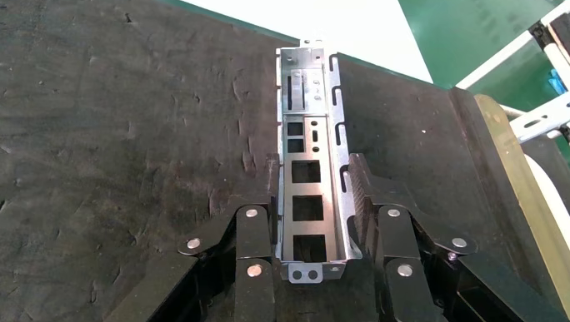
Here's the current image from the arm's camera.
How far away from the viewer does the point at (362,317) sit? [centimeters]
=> Approximately 17.9 cm.
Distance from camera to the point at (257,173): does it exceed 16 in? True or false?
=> False.
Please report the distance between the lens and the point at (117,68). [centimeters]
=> Approximately 18.1 cm.
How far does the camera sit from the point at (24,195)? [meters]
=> Approximately 0.136 m.
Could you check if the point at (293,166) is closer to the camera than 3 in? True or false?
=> False.
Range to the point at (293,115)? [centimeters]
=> Approximately 20.1 cm.
